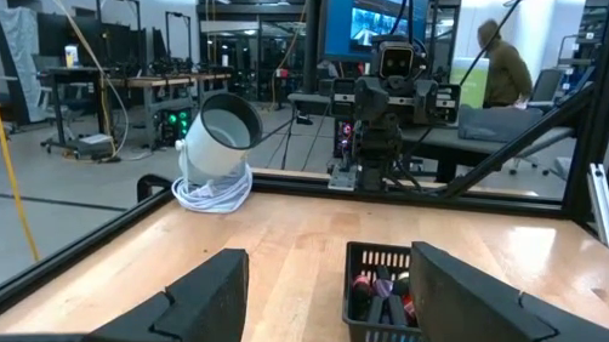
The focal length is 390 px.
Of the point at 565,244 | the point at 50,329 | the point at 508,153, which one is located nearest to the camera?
the point at 50,329

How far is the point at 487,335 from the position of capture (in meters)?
0.070

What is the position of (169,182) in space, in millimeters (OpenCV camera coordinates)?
(-257, 22, 737)

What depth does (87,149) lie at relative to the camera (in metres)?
3.910

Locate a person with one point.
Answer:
[502, 68]

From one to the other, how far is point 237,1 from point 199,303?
5.004 m

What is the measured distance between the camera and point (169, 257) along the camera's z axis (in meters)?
0.506

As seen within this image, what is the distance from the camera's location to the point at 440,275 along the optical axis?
8.7cm

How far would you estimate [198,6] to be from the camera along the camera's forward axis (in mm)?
4797

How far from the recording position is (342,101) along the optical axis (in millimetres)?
580

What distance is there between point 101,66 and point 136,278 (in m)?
4.177

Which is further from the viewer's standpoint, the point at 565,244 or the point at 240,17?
the point at 240,17

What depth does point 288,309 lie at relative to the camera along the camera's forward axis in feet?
1.346

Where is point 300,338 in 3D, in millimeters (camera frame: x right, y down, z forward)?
(-4, 160, 366)

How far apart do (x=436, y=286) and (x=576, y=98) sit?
2.384 feet

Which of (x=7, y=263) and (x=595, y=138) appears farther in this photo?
(x=7, y=263)

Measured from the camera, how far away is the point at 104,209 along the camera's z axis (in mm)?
2722

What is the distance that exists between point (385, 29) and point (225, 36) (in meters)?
3.437
